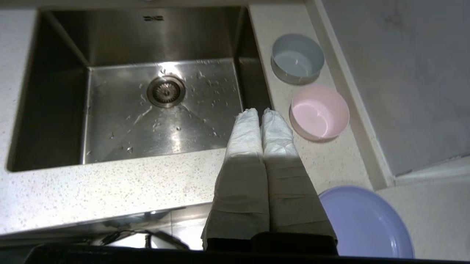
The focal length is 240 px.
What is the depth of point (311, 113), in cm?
51.9
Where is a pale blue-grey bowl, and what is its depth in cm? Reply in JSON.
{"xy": [297, 58], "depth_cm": 56.6}
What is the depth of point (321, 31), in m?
0.583
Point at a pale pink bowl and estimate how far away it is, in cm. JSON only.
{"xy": [319, 112], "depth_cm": 52.4}
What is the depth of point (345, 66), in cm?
53.4
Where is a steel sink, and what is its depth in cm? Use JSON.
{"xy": [161, 110], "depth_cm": 72.7}
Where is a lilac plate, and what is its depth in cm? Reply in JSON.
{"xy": [365, 223], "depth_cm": 42.5}
